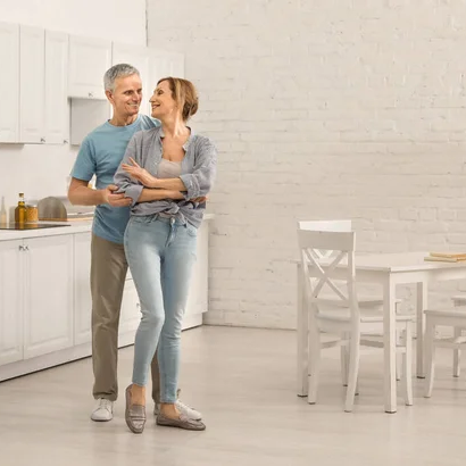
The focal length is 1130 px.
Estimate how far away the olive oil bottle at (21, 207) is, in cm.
693.8
